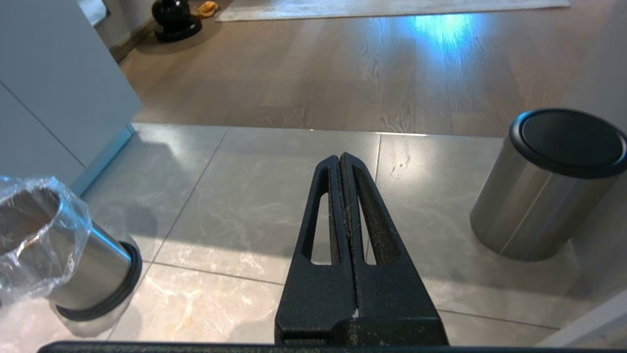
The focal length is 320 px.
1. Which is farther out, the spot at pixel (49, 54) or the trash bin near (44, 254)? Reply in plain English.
From the camera's viewpoint, the farther of the spot at pixel (49, 54) and the trash bin near (44, 254) is the spot at pixel (49, 54).
